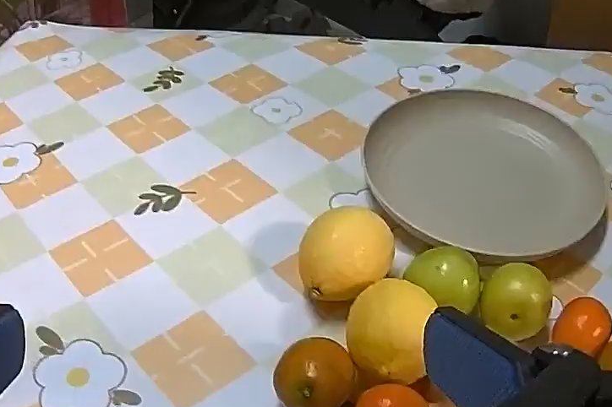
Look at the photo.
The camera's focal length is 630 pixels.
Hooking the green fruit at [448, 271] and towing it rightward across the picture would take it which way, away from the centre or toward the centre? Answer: Away from the centre.
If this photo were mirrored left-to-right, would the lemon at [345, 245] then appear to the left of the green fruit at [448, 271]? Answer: No.
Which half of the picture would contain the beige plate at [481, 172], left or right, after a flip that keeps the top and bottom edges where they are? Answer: Left.
